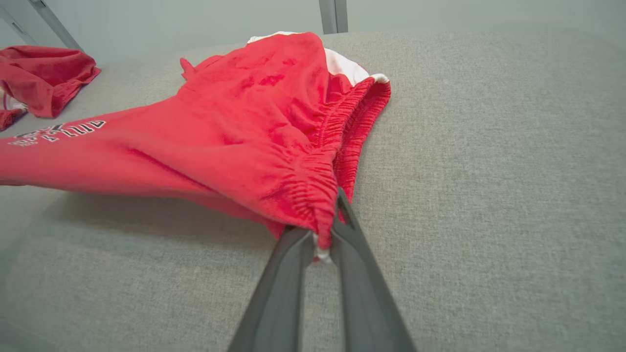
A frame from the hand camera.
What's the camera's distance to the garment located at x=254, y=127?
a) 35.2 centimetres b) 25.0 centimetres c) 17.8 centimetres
c)
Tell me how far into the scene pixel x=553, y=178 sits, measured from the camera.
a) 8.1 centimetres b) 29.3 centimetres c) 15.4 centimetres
c)
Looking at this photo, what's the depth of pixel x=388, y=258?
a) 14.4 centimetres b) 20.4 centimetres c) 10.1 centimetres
a)
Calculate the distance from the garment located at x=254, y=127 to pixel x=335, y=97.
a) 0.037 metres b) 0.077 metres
b)
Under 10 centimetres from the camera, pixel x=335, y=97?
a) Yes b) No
b)
